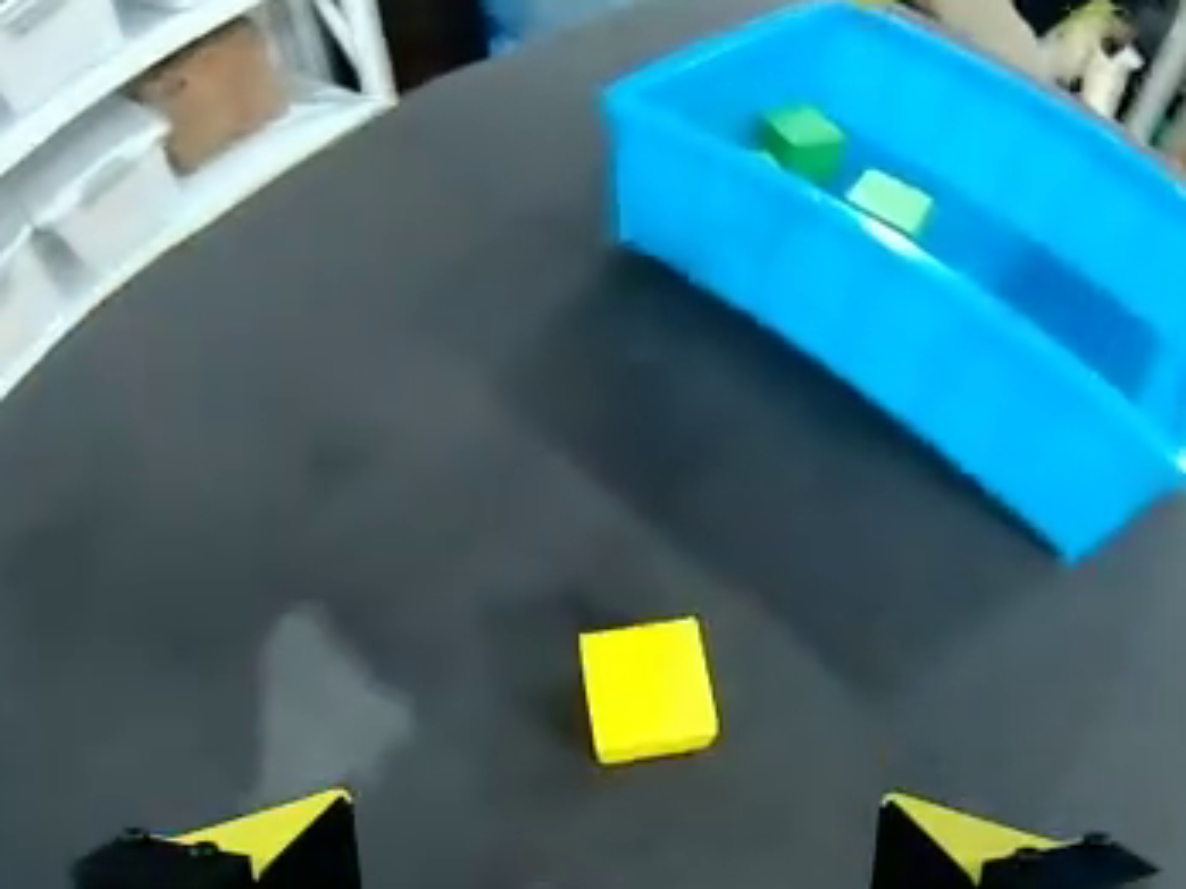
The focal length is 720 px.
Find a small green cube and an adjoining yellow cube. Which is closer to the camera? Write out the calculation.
Small green cube: at (802, 137), depth ≈ 26.2 cm
Adjoining yellow cube: at (652, 699), depth ≈ 17.3 cm
Depths: 17.3 < 26.2
Closer: adjoining yellow cube
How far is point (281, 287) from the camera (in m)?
0.28
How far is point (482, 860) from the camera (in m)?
0.18
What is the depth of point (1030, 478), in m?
0.20
